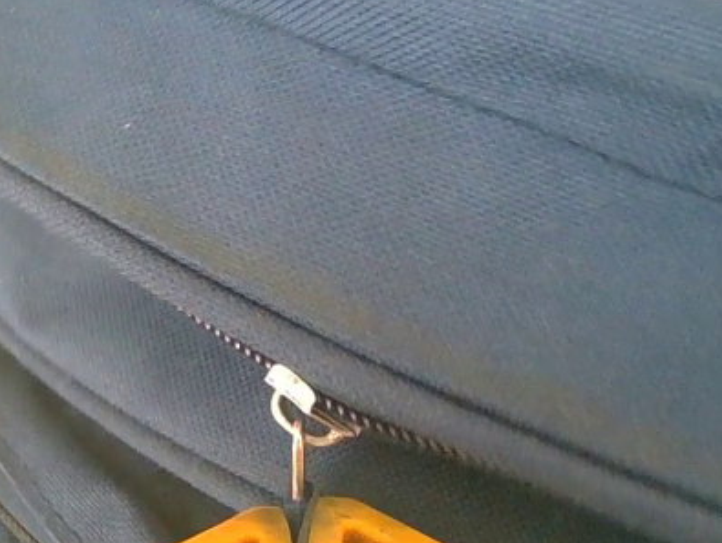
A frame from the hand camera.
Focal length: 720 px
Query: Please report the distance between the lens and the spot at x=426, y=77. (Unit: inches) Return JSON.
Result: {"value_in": 4.7}
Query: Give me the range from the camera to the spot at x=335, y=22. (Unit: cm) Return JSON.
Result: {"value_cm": 12.1}
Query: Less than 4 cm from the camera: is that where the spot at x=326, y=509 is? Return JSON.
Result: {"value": false}
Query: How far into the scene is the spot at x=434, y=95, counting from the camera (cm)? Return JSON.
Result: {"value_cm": 11.9}
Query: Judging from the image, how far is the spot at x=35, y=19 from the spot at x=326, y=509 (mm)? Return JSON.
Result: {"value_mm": 117}
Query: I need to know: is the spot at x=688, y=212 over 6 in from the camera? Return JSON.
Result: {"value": false}
